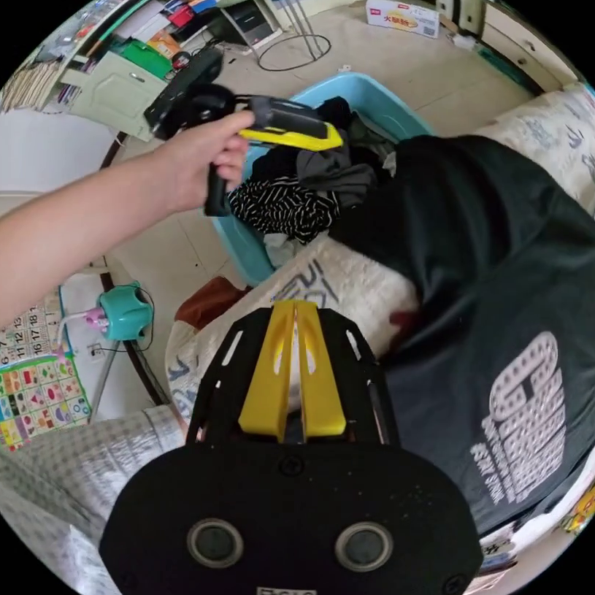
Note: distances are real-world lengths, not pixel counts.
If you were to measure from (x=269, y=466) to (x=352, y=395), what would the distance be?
3.7 centimetres

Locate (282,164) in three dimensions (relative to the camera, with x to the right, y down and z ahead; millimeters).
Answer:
(-46, -425, 588)

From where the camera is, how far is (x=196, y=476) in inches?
1.47

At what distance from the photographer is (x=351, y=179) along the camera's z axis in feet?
1.714

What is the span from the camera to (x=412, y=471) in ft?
0.124

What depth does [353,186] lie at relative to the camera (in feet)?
1.716

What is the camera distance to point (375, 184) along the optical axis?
49.2 cm

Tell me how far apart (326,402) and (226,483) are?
0.041m

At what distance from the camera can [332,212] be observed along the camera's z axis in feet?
1.724

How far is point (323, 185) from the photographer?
1.809 feet

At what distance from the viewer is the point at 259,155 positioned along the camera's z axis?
0.644 metres

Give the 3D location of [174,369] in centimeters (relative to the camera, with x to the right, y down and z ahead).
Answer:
(-20.5, 11.6, 29.7)

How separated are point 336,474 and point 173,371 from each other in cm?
34.6

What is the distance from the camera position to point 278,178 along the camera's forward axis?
599mm

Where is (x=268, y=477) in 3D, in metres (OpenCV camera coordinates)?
(-0.007, 0.044, 0.039)

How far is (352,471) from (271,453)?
2.2cm
